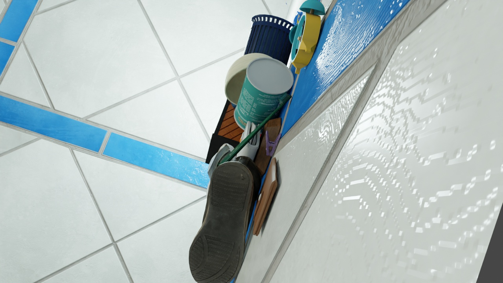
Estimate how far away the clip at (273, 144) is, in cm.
66.0
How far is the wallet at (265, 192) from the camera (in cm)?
54.2
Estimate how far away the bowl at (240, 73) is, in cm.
86.3
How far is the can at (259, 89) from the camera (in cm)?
79.4
